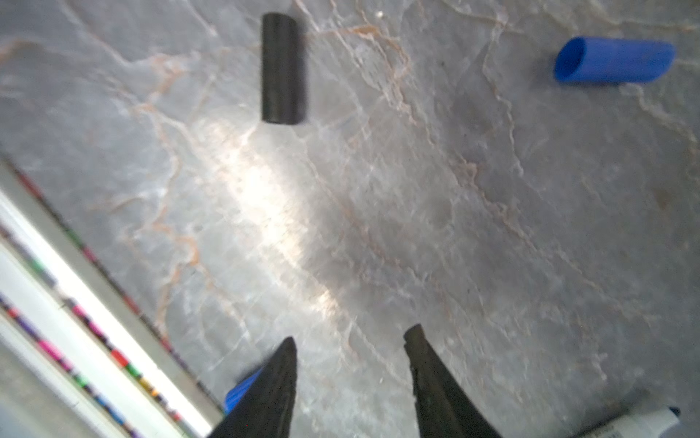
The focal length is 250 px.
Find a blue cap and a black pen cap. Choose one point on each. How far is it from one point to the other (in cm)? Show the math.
Blue cap: pixel (613, 59), depth ≈ 9.0 cm
Black pen cap: pixel (283, 68), depth ≈ 9.1 cm
Offset in the image plane ≈ 12.1 cm
Depth offset = 9.1 − 9.0 = 0.1 cm
Straight-line distance = √(offset in the image plane² + depth offset²) = √(12.1² + 0.1²) = 12.1 cm
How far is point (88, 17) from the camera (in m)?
0.095
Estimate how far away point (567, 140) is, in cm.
10.7
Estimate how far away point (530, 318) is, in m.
0.127
